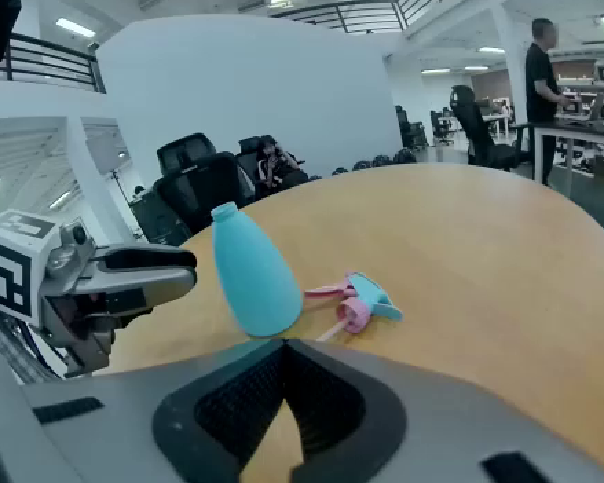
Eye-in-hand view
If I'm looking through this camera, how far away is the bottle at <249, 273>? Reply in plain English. About 0.20m from the camera.
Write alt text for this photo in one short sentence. A blue bottle and a pink and blue spray nozzle lie within reach of grippers on a round wooden-topped table in an open office.
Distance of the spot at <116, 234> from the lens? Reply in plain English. 1.88m.
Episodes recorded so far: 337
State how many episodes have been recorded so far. 337 episodes
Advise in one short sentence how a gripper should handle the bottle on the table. Grip it gently around the body and keep it upright so it doesn't get squashed or tip over.
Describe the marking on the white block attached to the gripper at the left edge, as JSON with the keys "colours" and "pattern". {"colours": ["black", "white"], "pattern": "blocky square marker"}
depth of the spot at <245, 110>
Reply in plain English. The depth is 2.18m.
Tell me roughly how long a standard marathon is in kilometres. About 42 kilometres
